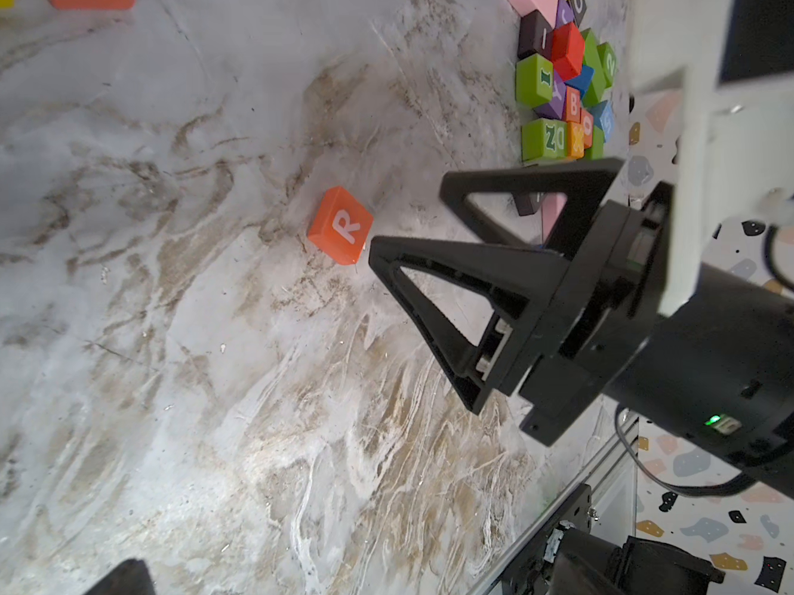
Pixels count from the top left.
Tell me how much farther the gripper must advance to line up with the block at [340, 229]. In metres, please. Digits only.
0.169
